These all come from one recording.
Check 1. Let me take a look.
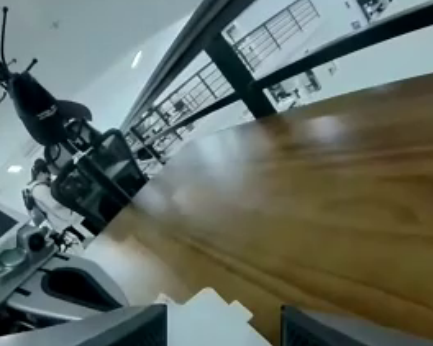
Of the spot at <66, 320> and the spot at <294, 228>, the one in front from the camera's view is the spot at <66, 320>.
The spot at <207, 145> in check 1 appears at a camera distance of 27 inches.
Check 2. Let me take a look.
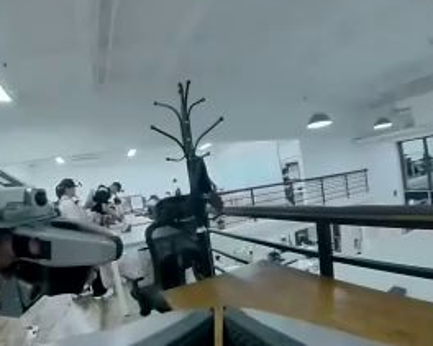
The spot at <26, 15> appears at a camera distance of 91 inches.
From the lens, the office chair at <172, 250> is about 64 inches away.
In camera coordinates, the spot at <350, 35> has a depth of 152 inches.
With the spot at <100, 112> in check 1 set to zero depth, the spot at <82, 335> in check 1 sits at -183 inches.
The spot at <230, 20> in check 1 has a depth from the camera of 20 inches.
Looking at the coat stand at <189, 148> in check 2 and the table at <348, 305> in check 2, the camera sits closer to the table.
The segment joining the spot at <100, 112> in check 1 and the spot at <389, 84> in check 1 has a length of 205 inches.
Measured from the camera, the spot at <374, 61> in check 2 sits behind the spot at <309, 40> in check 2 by 27 inches.
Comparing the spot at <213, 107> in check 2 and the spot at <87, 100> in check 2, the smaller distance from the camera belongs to the spot at <87, 100> in check 2.
